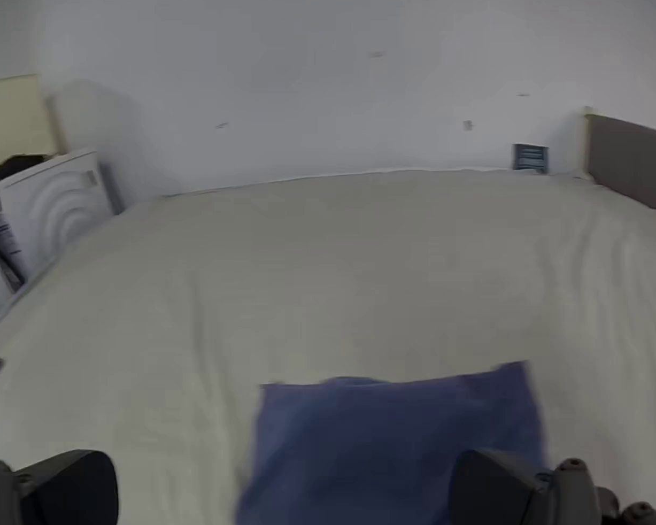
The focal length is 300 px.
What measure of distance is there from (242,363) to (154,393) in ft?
0.348

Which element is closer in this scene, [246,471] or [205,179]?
[246,471]

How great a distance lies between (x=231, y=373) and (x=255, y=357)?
3.2cm

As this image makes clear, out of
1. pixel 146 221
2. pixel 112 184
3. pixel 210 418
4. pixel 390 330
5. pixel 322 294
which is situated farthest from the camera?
pixel 112 184

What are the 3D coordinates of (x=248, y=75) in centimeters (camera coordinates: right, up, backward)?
(-28.3, 75.1, -103.8)

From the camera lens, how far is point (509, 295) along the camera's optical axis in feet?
1.229

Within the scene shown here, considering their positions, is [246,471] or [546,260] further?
[546,260]

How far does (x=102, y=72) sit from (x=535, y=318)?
1.721m

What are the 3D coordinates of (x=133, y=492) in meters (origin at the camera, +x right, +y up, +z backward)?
(-0.163, -0.195, -0.170)

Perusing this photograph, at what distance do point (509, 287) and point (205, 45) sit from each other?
1.305m

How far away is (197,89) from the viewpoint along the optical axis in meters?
1.055

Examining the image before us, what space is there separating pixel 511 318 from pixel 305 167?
102.8cm

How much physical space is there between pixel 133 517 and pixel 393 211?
2.276 feet

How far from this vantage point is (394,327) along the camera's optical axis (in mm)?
340

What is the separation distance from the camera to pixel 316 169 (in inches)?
47.47

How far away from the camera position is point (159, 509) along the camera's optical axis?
161mm

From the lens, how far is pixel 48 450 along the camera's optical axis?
0.187 meters

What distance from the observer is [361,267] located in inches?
18.30

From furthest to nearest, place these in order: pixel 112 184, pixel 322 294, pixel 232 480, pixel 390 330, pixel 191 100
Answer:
pixel 112 184 → pixel 191 100 → pixel 322 294 → pixel 390 330 → pixel 232 480

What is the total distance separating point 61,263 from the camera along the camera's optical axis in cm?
65.1

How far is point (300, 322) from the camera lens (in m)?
0.359

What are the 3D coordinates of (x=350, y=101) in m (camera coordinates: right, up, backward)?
(0.103, 0.623, -1.086)
